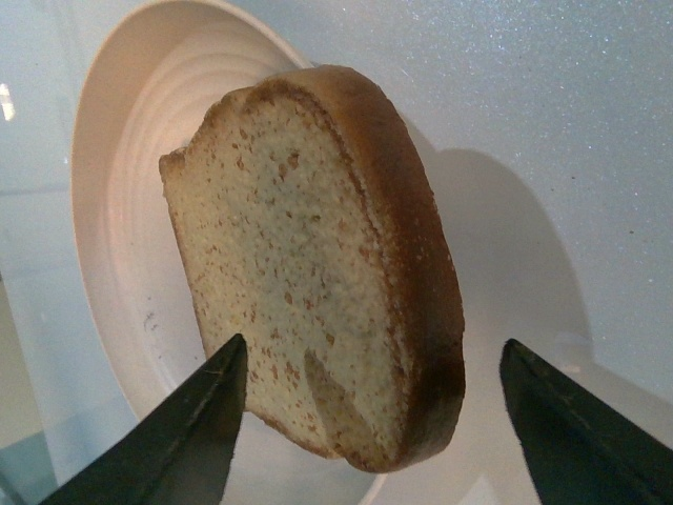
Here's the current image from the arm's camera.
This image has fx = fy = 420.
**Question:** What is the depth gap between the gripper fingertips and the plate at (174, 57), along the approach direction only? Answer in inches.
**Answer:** 4.6

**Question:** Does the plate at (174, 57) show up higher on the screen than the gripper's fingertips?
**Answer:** yes

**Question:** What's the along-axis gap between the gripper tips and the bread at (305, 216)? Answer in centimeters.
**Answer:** 1.3

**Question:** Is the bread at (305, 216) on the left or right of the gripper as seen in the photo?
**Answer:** left

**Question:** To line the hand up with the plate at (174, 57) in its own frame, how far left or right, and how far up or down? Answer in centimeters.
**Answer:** 7.6 left / 5.5 up

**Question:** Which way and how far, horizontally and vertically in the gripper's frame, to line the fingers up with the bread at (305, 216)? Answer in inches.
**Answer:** 0.6 left / 1.1 up

